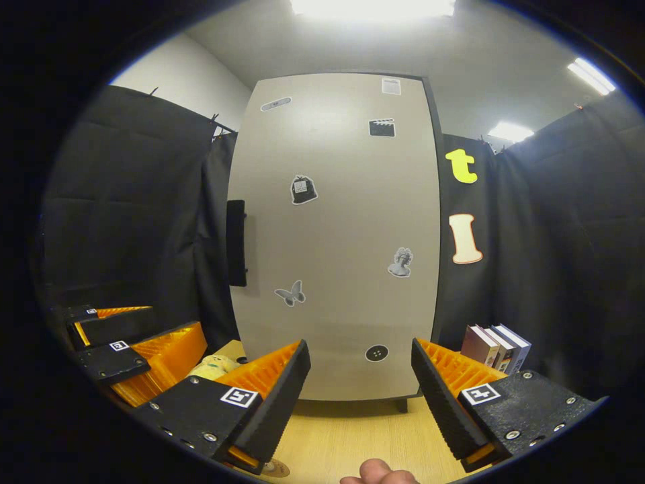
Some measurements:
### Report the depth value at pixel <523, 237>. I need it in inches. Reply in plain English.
The estimated depth of pixel <523, 237> from the camera is 24.1 in.

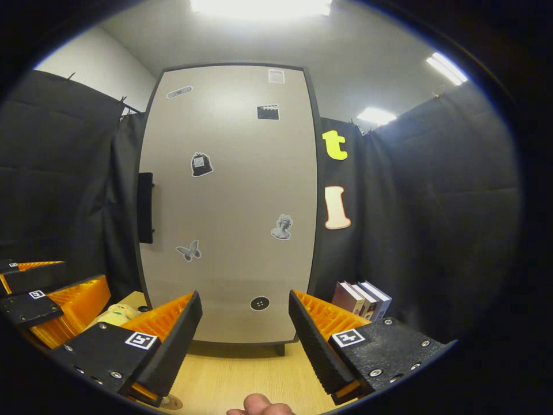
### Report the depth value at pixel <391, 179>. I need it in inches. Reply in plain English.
The estimated depth of pixel <391, 179> from the camera is 30.5 in.

